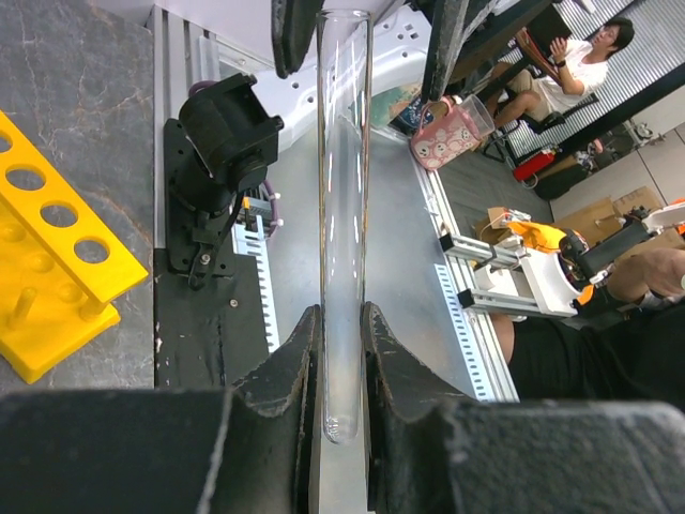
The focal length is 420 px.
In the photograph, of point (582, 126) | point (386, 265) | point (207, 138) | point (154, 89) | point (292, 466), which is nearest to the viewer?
point (292, 466)

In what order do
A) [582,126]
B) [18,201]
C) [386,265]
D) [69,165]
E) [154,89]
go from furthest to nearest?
[582,126] > [386,265] > [154,89] > [69,165] > [18,201]

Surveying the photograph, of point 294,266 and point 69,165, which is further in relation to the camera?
point 294,266

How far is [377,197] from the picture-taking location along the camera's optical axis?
0.712 metres

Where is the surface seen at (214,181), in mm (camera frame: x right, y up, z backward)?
(-131, 75, -409)

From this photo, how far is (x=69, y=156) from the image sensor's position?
0.397 meters

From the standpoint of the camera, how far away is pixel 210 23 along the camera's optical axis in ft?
2.034

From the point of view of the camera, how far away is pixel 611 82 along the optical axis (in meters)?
3.587

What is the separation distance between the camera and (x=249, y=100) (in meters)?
0.369

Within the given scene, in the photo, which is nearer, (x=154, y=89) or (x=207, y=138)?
(x=207, y=138)

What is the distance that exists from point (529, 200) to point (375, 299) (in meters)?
3.928

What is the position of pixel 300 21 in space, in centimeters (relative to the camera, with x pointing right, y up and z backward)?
(-1.3, 6.2, -10.8)

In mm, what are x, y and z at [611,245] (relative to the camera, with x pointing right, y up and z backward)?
(547, 27, -865)

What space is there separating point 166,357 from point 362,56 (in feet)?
1.108

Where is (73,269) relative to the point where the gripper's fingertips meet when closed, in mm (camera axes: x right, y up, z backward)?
(-177, 12, -120)

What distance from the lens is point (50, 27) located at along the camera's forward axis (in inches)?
17.69

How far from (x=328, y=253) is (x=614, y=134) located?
14.798 ft

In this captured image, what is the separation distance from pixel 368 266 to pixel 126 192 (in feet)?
1.074

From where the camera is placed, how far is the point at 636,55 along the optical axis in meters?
3.442

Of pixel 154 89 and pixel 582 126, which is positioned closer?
pixel 154 89

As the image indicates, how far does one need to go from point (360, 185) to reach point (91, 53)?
49.7 cm

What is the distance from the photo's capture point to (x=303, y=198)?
0.588 m

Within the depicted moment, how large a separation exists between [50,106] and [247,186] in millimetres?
215

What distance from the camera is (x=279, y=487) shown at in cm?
6.1

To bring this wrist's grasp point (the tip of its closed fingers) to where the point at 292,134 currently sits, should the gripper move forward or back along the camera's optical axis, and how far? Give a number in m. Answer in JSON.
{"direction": "forward", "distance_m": 0.234}

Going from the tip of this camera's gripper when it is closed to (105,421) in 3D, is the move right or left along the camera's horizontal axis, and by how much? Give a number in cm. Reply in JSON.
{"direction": "left", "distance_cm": 1.7}

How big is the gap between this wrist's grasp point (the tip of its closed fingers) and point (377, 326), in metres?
0.035
